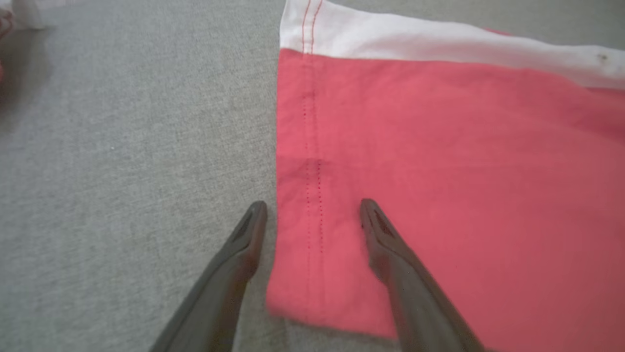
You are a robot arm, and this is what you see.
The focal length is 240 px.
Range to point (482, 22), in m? Point (482, 22) sits about 0.176 m away.
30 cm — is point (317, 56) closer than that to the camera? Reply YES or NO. YES
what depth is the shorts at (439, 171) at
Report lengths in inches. Looks like 4.1 in.
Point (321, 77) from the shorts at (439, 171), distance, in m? About 0.072 m.
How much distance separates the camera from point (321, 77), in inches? I'd estimate 4.7 in.
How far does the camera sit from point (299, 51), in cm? I'd say 12.4 cm.
